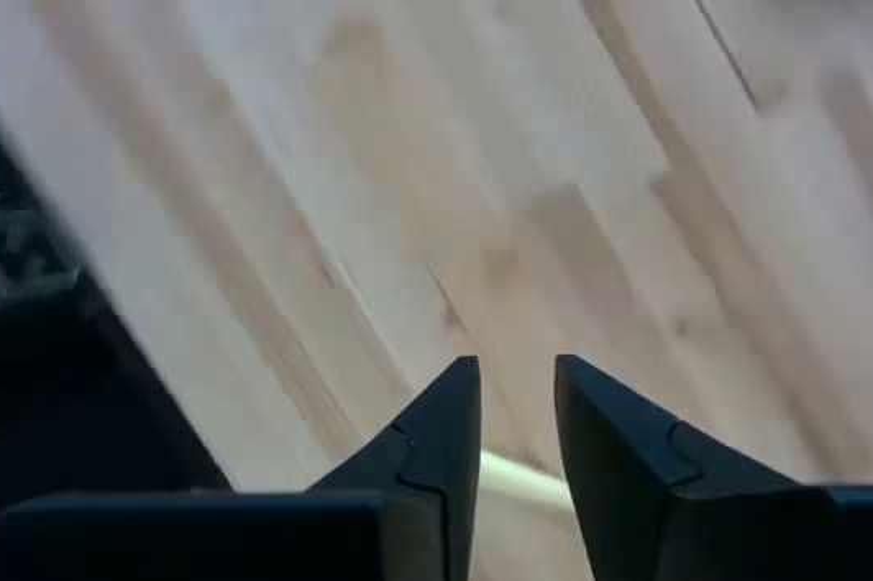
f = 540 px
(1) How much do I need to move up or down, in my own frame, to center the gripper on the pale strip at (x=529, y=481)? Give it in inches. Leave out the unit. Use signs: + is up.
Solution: -6
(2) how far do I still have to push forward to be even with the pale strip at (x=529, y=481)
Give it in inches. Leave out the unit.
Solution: 6
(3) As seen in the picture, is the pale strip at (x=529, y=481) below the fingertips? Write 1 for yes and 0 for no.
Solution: 1
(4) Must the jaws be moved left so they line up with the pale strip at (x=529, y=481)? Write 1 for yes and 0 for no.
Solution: 0
